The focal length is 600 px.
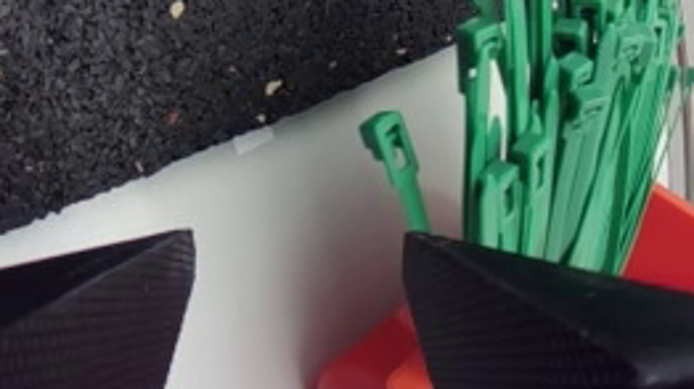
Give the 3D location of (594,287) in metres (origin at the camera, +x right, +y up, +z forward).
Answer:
(0.034, -0.014, 0.078)

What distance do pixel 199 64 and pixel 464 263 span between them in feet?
0.32

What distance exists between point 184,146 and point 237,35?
0.116 feet

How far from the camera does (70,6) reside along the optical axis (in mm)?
130

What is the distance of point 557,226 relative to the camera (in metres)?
0.15

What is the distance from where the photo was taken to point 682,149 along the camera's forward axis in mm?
473

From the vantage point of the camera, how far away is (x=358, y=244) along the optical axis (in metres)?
0.23

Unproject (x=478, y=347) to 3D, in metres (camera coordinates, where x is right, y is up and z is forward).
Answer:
(0.021, -0.025, 0.092)

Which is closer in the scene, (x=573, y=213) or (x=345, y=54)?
(x=573, y=213)

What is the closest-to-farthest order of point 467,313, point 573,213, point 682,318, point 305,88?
1. point 682,318
2. point 467,313
3. point 573,213
4. point 305,88

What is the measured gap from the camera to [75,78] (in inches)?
5.29

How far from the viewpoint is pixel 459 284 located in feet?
0.32

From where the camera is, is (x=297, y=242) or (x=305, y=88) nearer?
(x=305, y=88)

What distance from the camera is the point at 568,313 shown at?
2.67 inches

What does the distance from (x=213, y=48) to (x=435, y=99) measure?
4.37 inches

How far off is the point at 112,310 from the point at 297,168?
11.9 cm

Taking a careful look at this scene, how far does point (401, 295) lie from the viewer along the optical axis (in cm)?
24.7

